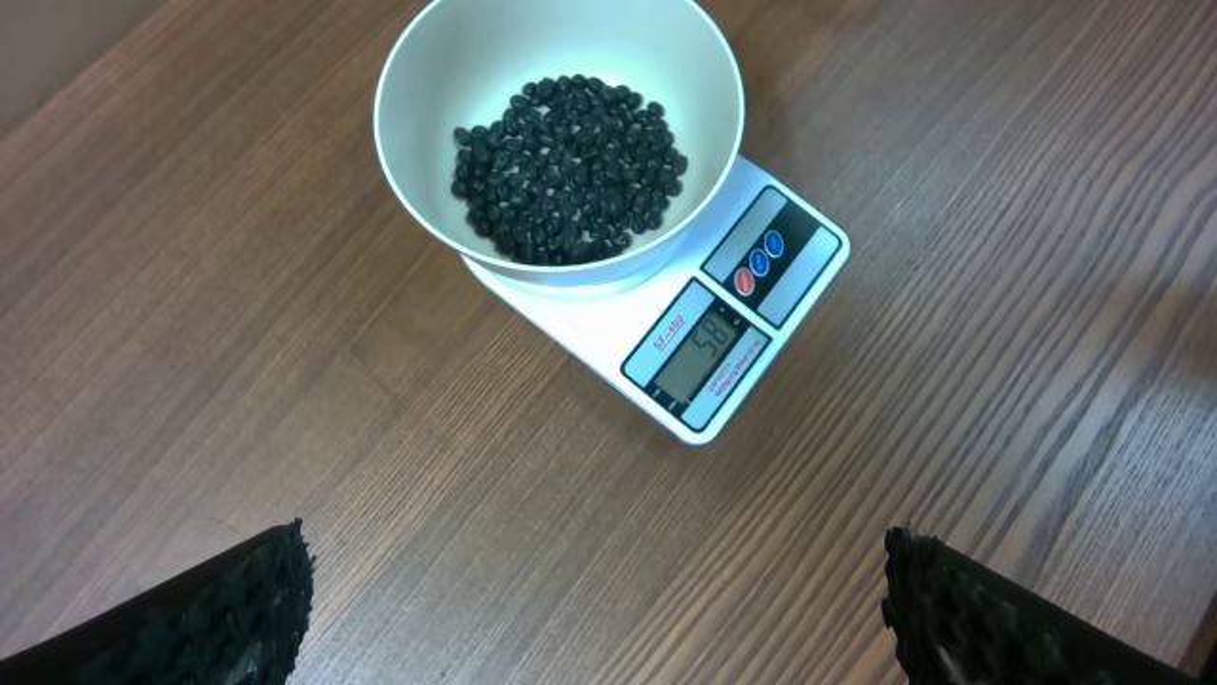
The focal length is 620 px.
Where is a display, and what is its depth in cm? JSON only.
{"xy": [712, 339], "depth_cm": 33.5}
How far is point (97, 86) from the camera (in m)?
0.407
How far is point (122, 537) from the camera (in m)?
0.331
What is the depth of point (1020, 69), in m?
0.401
